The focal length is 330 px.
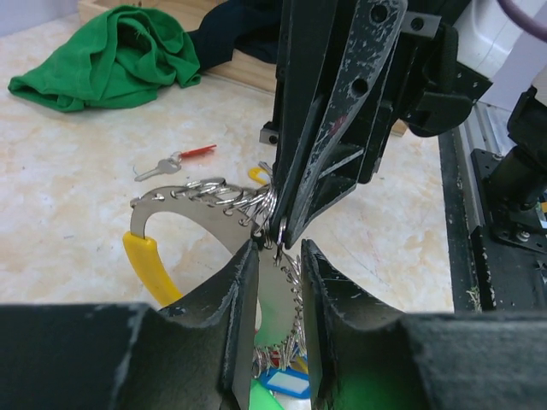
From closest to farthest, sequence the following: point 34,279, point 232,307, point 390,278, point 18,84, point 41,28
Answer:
point 232,307 → point 34,279 → point 390,278 → point 18,84 → point 41,28

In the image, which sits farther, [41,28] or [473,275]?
[41,28]

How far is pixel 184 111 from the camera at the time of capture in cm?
46.7

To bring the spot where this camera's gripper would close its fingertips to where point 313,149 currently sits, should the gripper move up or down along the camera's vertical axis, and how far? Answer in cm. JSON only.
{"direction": "up", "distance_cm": 4.4}

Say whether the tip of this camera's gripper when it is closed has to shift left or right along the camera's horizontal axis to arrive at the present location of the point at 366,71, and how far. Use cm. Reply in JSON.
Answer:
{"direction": "right", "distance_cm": 3.8}

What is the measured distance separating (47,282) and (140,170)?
0.150m

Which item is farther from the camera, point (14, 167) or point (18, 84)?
point (18, 84)

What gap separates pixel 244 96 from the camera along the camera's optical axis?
1.721 ft

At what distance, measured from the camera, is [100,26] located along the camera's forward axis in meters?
0.399

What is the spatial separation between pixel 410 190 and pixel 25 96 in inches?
19.89

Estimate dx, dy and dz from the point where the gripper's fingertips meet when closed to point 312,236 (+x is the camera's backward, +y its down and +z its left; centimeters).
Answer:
(-20.2, 1.3, -3.5)

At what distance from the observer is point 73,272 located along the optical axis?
0.903ft

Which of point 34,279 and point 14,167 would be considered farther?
point 14,167

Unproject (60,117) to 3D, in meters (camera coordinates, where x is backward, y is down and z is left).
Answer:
(-0.408, -0.109, 0.269)

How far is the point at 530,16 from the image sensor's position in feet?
0.750

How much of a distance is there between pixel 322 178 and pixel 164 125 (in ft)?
1.057

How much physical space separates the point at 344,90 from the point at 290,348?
144mm

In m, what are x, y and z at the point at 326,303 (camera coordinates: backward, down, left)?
(-0.085, 0.025, -0.012)

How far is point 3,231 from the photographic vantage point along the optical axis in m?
0.289

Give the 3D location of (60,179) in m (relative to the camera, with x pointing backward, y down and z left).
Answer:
(-0.340, -0.026, 0.224)

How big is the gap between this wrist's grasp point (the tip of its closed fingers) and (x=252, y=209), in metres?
0.025

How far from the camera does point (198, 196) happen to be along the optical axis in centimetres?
15.8

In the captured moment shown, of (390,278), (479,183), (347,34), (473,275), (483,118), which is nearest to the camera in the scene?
(347,34)

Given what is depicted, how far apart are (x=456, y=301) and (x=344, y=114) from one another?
0.275 metres

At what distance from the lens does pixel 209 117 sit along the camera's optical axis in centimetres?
46.7

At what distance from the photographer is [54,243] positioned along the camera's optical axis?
291 mm

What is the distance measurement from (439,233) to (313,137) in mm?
301
